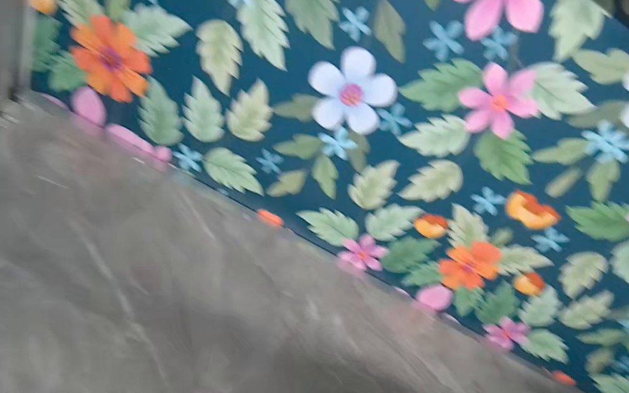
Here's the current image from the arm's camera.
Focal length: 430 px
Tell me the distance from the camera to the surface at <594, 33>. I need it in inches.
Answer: 15.9
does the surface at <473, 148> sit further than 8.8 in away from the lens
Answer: yep
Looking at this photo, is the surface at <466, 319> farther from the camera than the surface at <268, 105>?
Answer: yep
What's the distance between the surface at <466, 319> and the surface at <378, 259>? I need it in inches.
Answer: 6.5
